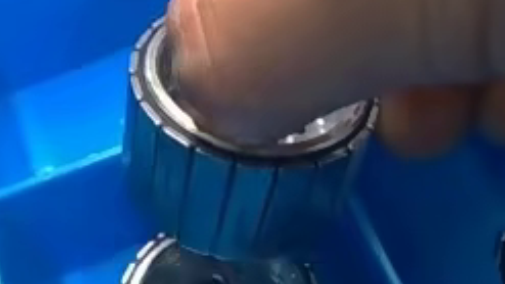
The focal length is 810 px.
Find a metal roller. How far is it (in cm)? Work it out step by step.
Position in the image: (232, 201)
Edge pixels: (128, 117), (342, 199)
Size in the image = √((342 − 128)² + (199 − 117)²) = 229 px
Actual size ≈ 3.2 cm
Depth = focal length × actual size / size in the image = 810 × 3.2 / 229 = 11.3 cm
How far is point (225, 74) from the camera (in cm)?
8.2
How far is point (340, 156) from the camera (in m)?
0.10
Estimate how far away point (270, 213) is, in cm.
10.9
